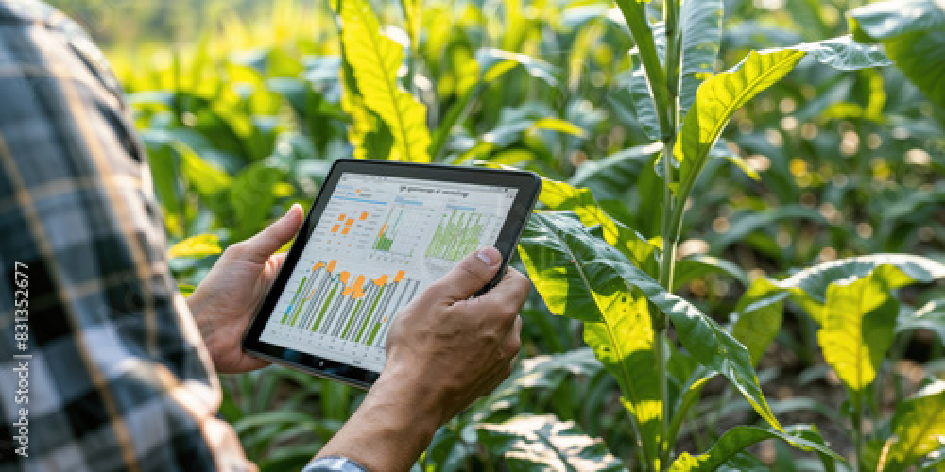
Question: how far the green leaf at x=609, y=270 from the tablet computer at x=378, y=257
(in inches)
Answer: 7.1 in

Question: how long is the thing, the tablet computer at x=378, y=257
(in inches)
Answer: 9.9 in

